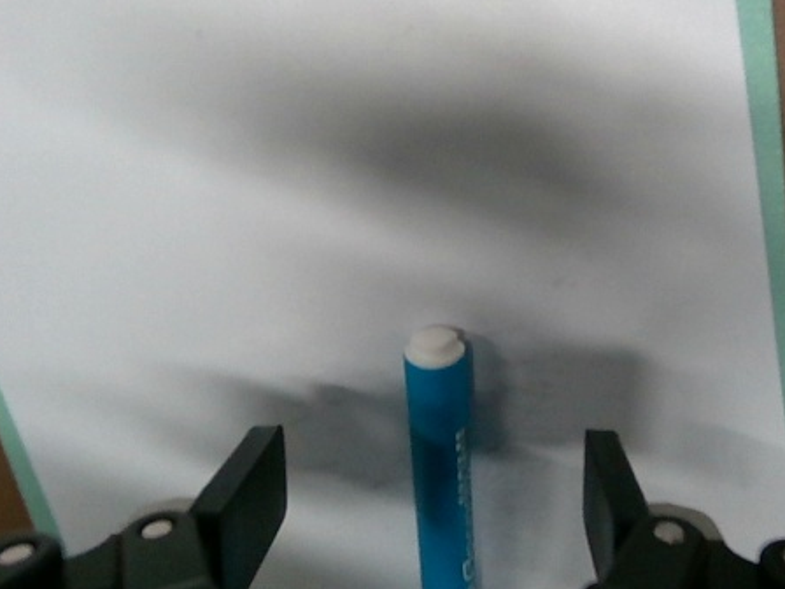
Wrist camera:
Lining my fingers up with the paper at 358,55 takes a sideways move of 2 cm to the left.
The approach-axis offset between the TCP and the paper at 358,55 is 1 cm.
In the gripper's forward direction, the gap from the tips to the blue marker at 442,475 measures 1 cm.
The up/down move of the end effector in its own frame that lines it up with the paper at 358,55 is 10 cm up.
